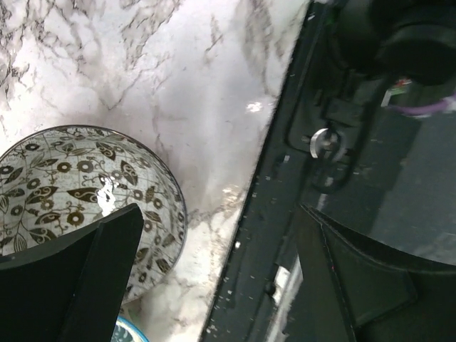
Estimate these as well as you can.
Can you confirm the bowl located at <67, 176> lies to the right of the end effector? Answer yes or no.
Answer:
No
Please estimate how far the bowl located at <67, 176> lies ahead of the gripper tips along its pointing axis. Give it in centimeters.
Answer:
4.5 centimeters
